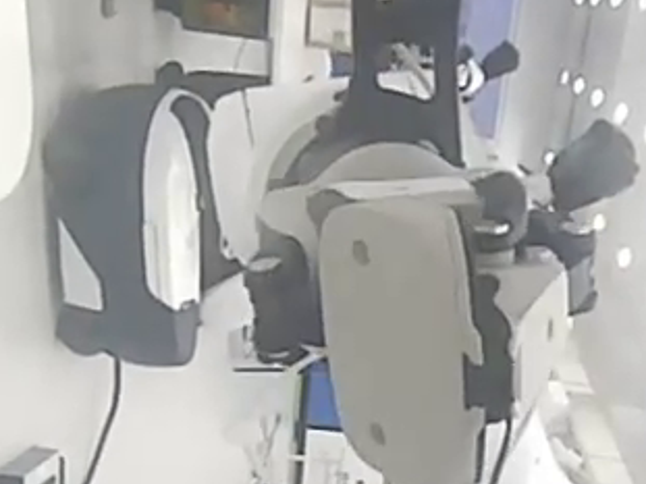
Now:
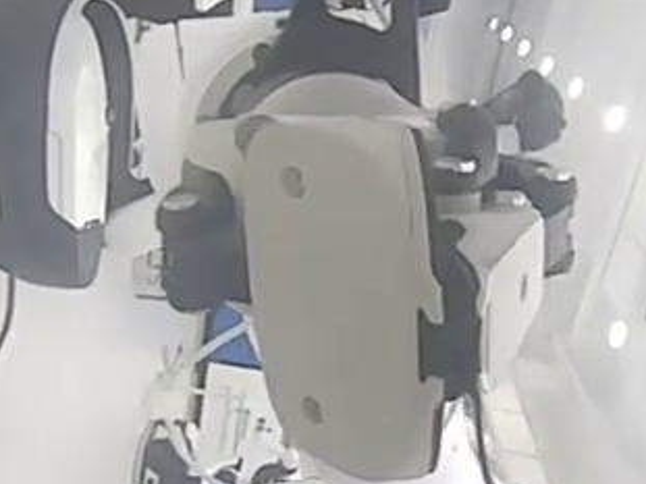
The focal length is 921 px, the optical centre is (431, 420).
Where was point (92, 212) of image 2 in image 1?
[187, 293]
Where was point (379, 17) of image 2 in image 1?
[425, 90]
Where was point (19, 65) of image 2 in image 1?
[116, 163]
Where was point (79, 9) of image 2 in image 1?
[168, 106]
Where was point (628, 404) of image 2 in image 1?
out of view
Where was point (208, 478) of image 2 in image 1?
out of view
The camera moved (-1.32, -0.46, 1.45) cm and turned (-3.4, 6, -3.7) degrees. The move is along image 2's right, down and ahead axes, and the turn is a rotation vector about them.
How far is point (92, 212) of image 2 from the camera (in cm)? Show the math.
In image 1: (187, 293)
Lens distortion: small
Corrected for the turn = (187, 293) rotated by (3.4, -6, 3.7) degrees = (88, 212)
Shift in x = 88 − 92 = -4 px, too small to triangulate
Depth by eye ≈ 225.8 cm
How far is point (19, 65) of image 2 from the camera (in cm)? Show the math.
In image 1: (116, 163)
Lens distortion: small
Corrected for the turn = (116, 163) rotated by (3.4, -6, 3.7) degrees = (17, 66)
Shift in x = 17 − 19 = -2 px, too small to triangulate
Depth by eye ≈ 198.0 cm
